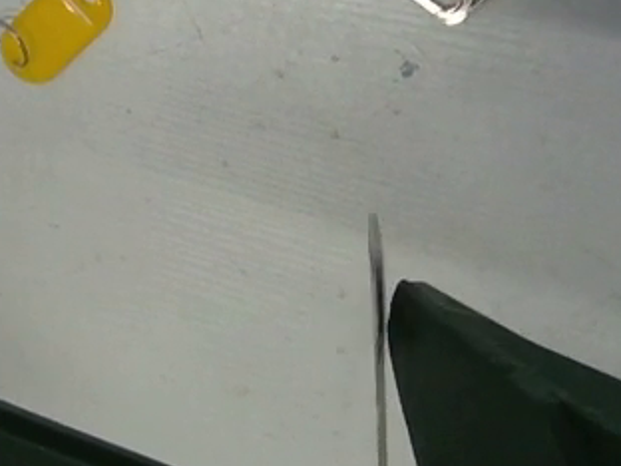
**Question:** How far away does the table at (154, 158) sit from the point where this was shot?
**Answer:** approx. 264 millimeters

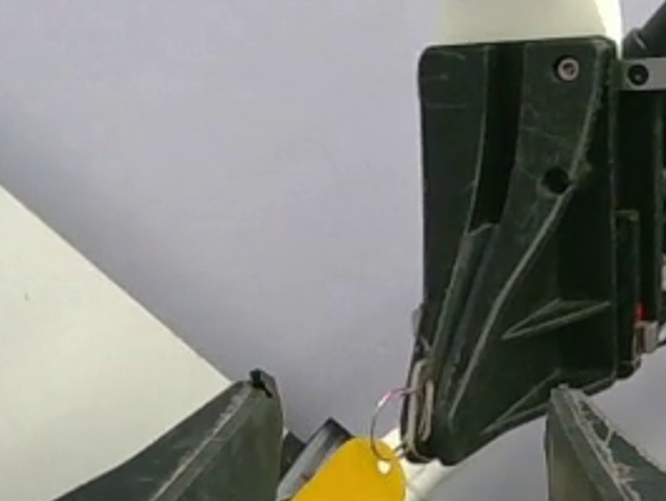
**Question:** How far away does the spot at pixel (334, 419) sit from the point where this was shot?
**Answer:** approx. 993 millimeters

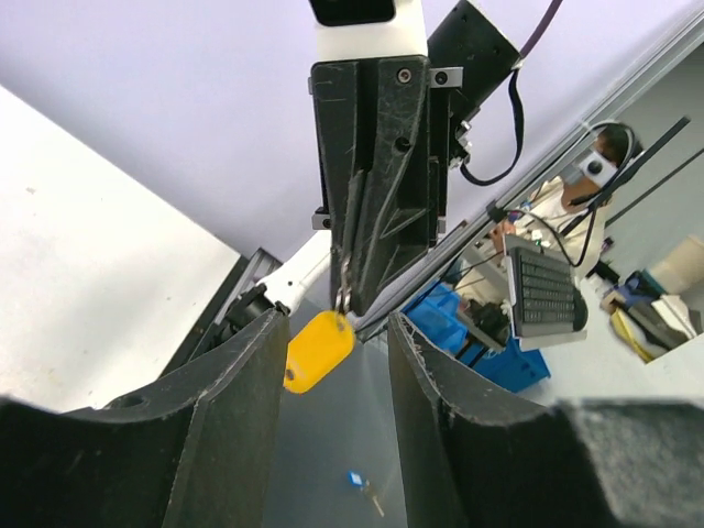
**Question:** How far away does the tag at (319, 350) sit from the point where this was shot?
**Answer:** approx. 182 millimeters

